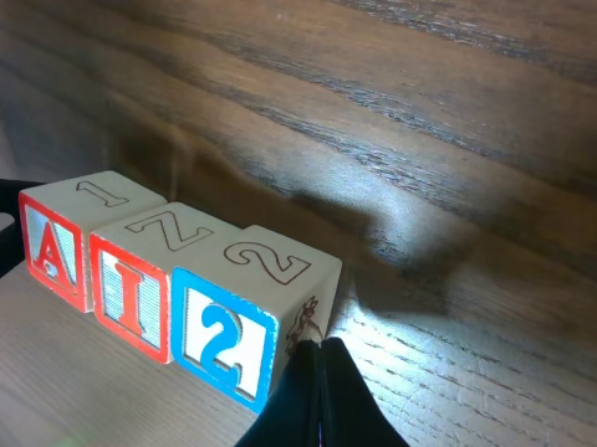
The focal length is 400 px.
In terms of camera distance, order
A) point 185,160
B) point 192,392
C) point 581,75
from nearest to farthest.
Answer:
point 581,75
point 185,160
point 192,392

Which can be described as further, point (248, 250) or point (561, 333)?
point (248, 250)

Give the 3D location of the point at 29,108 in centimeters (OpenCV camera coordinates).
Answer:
(-10.2, -4.4, 15.6)

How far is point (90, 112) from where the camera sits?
0.452 feet

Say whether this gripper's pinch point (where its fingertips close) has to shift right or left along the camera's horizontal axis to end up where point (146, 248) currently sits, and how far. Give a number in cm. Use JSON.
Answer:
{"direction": "left", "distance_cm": 4.1}

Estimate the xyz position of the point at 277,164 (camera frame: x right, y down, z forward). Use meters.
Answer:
(-0.005, -0.015, 0.105)

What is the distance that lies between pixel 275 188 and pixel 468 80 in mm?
53

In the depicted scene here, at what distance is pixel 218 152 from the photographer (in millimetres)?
114

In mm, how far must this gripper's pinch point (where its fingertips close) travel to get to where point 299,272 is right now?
23

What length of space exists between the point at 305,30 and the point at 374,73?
1.9cm

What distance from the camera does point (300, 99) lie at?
0.316 ft

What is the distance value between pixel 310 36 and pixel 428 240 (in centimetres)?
5.3

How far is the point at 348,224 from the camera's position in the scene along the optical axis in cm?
10.0

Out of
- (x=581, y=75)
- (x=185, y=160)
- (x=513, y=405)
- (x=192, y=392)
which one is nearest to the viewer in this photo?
(x=581, y=75)

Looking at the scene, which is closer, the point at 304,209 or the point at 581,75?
the point at 581,75

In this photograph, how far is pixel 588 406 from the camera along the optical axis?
0.274ft

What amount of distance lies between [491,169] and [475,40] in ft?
0.081

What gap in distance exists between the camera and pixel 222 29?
0.101 m

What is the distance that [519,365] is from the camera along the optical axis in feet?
0.291

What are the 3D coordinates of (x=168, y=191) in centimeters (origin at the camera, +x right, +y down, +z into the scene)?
(-4.1, -1.0, 13.0)

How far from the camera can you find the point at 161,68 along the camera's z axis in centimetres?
11.6

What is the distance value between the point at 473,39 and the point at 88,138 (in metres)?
0.126

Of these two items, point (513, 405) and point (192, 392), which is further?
point (192, 392)

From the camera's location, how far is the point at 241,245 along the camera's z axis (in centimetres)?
10.5

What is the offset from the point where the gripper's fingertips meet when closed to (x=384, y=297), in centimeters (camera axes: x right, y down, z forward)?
(1.8, -1.6, 0.6)

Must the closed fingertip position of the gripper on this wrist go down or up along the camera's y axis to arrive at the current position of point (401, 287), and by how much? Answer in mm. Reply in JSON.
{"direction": "up", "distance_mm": 19}

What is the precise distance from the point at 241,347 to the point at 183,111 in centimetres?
6.8
